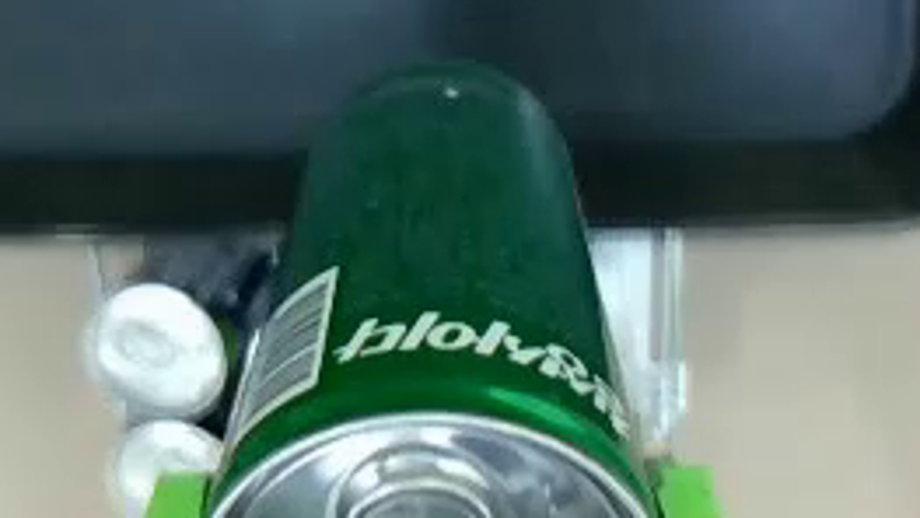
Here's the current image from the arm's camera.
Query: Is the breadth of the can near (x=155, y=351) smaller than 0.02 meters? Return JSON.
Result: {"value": false}
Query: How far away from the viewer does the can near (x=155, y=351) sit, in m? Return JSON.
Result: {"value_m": 0.431}
